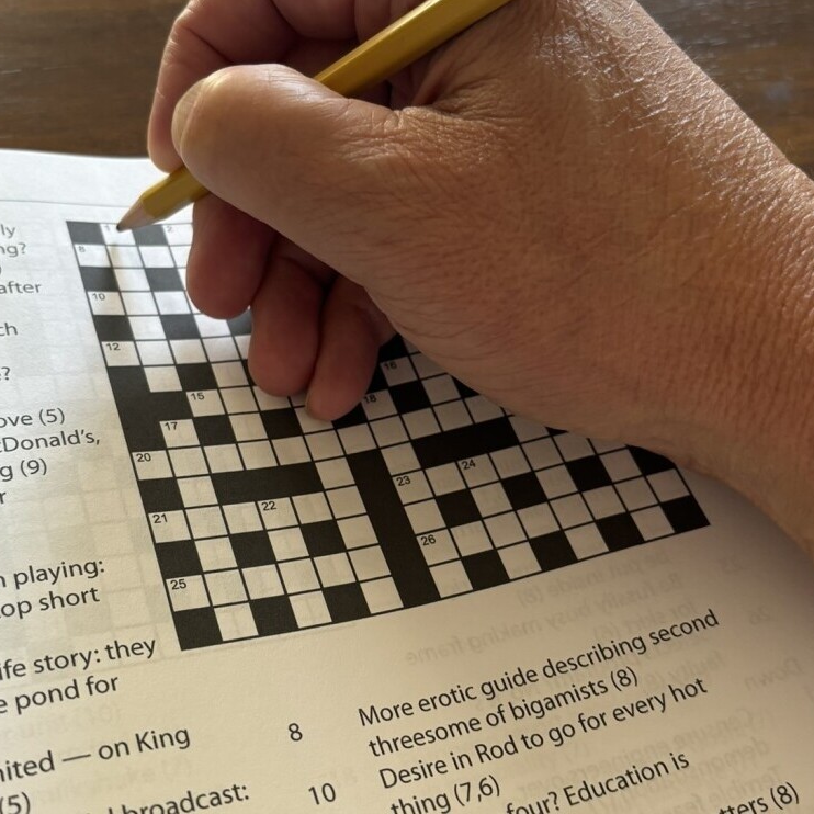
Input: Determine the length of the crossword puzzle. Use inches. Answer in a sentence.
Output: The physical length of the crossword puzzle comes to roughly 4.6 inches.
Input: Distance of the crossword puzzle from the lens? Use inches. Answer in a sentence.
Output: The crossword puzzle has a depth from the camera of 15.0 inches.
